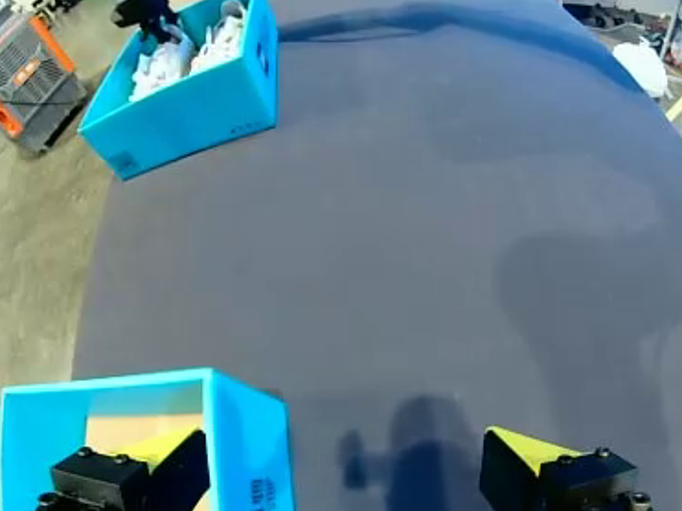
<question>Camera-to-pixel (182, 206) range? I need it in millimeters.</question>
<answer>543 mm</answer>
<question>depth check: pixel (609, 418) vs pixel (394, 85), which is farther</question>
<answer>Pixel (394, 85)</answer>
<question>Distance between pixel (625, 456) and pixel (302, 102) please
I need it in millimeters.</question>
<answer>650 mm</answer>
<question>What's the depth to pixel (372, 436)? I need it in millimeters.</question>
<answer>337 mm</answer>
